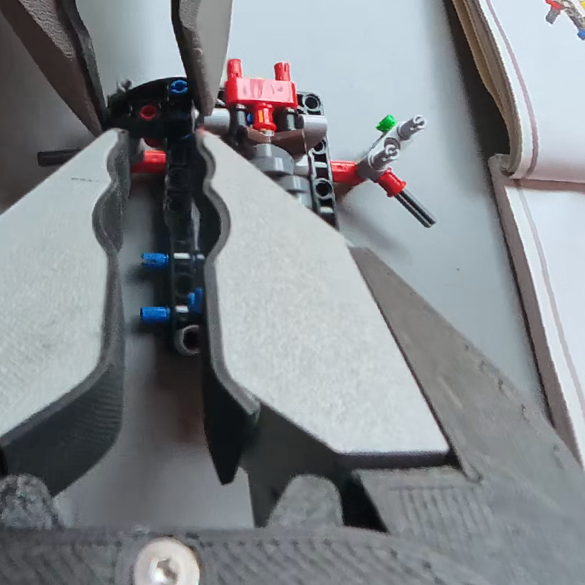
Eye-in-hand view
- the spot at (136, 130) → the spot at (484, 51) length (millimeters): 153
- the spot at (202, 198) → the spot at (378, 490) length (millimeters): 65
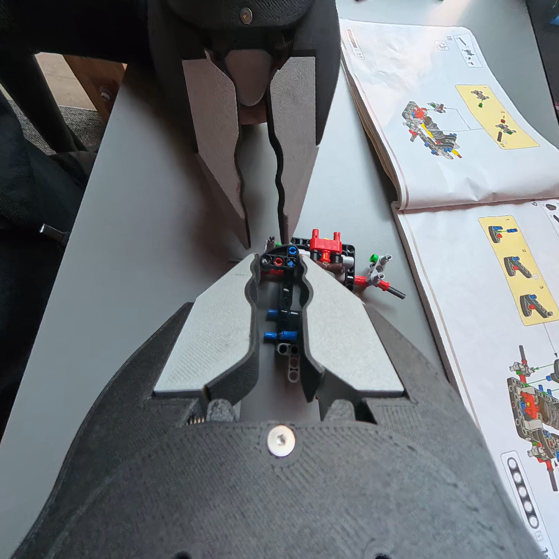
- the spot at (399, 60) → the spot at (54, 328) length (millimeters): 425
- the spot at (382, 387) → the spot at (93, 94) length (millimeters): 1271
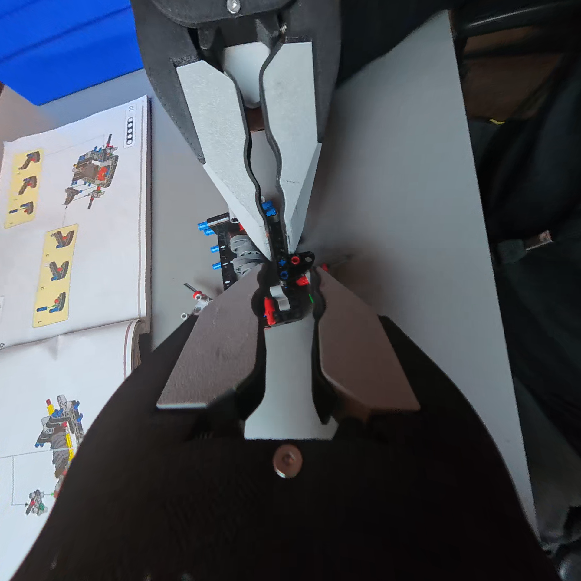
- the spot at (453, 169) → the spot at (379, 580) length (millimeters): 231
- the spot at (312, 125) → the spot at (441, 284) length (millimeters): 129
